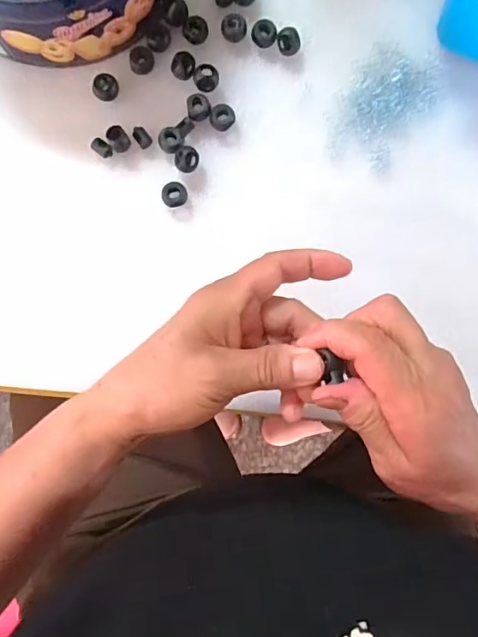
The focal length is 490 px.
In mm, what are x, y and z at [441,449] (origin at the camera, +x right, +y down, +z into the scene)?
(94, 61, 226)

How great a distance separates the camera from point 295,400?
0.257m

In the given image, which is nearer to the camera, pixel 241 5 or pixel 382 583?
pixel 241 5

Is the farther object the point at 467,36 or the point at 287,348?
the point at 467,36

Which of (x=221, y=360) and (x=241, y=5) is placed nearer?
(x=221, y=360)

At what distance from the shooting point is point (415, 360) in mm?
228

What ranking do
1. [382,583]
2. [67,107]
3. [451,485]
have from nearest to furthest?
[451,485]
[67,107]
[382,583]

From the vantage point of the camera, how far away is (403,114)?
0.353 meters

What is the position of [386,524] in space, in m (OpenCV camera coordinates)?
(0.140, 0.196, 0.461)

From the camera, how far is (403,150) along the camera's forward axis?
355 mm

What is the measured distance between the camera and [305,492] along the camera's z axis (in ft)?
1.560

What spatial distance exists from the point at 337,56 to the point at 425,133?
8.5 centimetres

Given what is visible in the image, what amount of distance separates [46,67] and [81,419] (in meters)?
0.230

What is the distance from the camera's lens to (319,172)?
35.5cm

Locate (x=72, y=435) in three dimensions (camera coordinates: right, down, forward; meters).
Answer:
(-0.085, 0.060, 0.249)

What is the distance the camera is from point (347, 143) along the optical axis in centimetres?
35.3

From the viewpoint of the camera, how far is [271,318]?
0.862ft

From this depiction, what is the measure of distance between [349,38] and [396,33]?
0.035 m

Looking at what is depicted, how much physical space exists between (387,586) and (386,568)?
1.5cm

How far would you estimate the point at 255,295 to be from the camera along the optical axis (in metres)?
0.250

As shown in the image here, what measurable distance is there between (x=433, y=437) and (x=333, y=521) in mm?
286

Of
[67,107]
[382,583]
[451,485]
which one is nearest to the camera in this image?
[451,485]

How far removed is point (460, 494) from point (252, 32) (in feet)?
1.070
